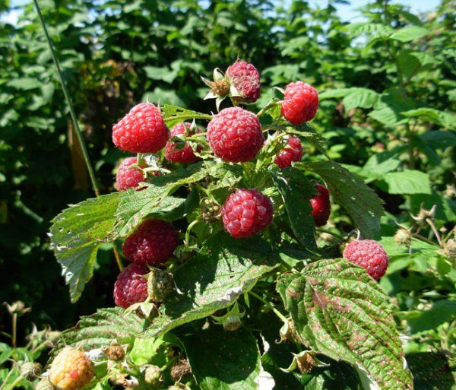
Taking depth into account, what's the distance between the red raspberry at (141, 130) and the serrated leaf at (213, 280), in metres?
0.063
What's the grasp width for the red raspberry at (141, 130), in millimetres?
21
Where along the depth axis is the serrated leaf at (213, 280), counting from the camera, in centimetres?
26.4
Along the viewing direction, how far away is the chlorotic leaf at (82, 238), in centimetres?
28.4
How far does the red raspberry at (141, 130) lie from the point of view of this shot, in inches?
10.5
